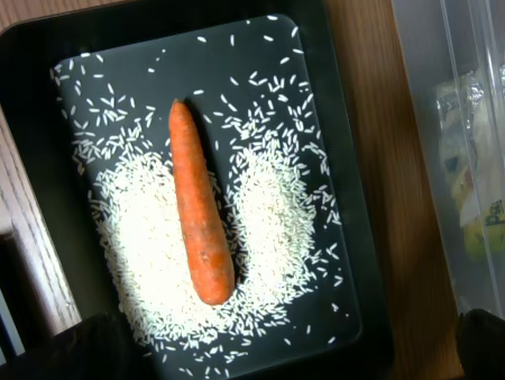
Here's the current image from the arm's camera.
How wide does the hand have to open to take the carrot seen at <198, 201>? approx. 2.4 cm
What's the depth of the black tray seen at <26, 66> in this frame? approx. 21.6 cm
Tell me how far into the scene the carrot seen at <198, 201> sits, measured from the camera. approx. 23.8 cm
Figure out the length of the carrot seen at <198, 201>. approx. 13.7 cm
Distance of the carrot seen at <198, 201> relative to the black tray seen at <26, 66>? approx. 12.9 cm
